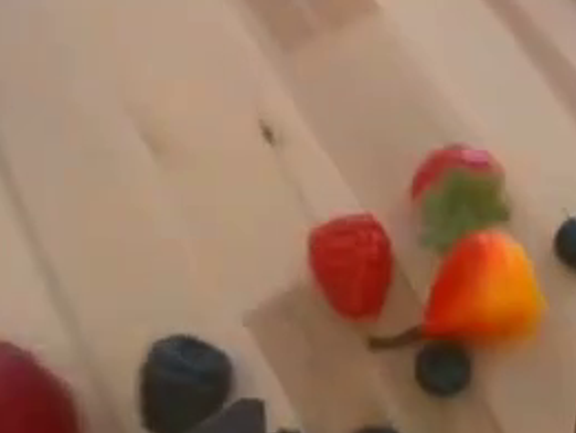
If the robot picked up the orange-yellow fruit at (482, 288), which horizontal direction would it need to carry it to reach the strawberry at (347, 263)? Answer in JSON.
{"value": "left"}
Does the strawberry at (347, 263) measure more than 2 inches in width? Answer in JSON.
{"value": false}
